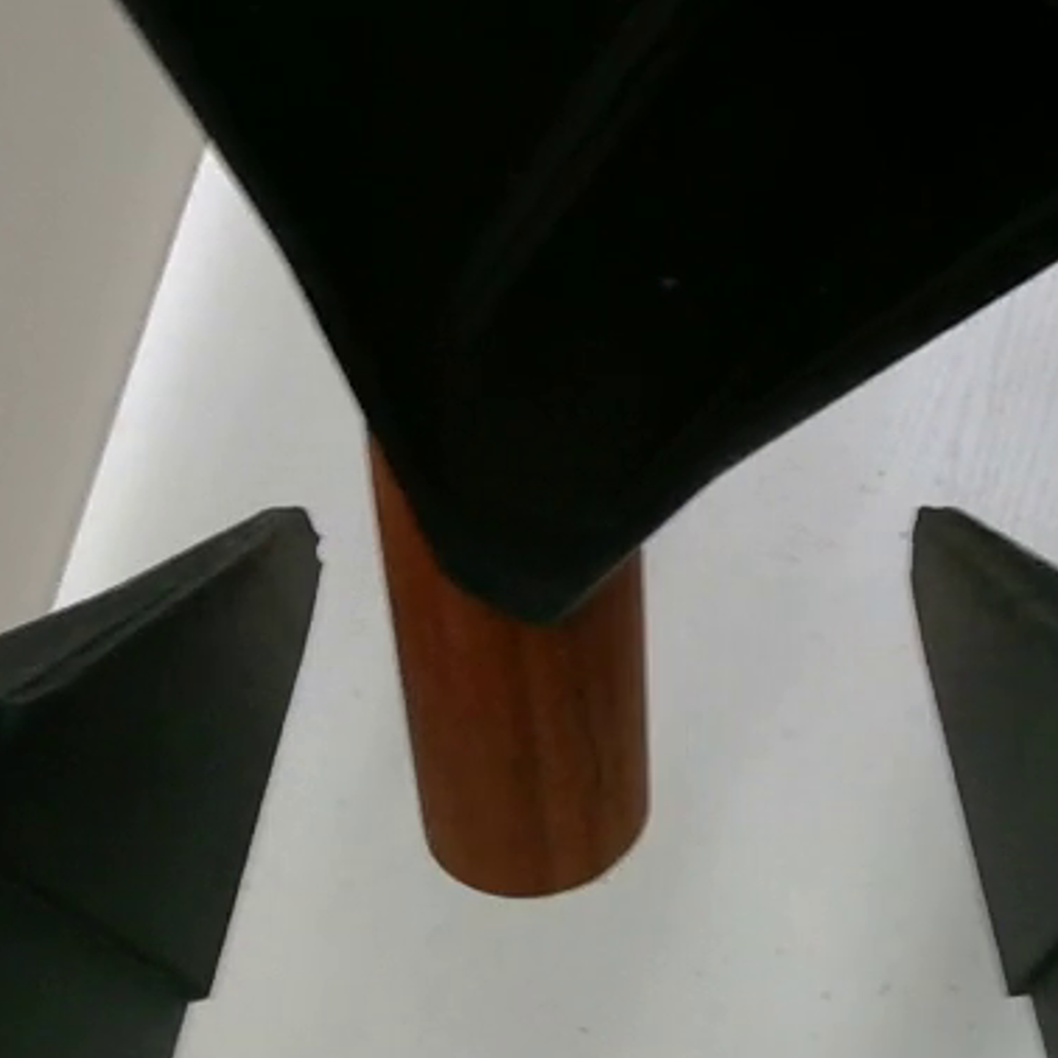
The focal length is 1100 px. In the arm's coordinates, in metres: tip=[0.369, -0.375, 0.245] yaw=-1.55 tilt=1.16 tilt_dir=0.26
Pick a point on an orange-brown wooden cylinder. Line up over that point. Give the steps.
Orange-brown wooden cylinder: pixel (524, 717)
Spot straight below the gripper: (969, 593)
Offset right in the image ≈ 0.004 m
Offset up in the image ≈ -0.023 m
Image right, in the arm's axes = (cos(yaw), sin(yaw)) = (cos(-1.55), sin(-1.55)) = (0.021, -1.000)
Image up, in the arm's axes = (-sin(yaw), cos(yaw)) = (1.000, 0.021)
Move = offset right × image right + offset up × image up = 0.004 × (0.021, -1.000) + (-0.023) × (1.000, 0.021) = (-0.023, -0.004) m
New position = tip + move = (0.369, -0.375) + (-0.023, -0.004) = (0.346, -0.379) m
Length of the move = √((-0.023)² + (-0.004)²) = 0.023 m
Lined up before moving (within 0.02 m)? 0.023 ≥ 0.02, so no
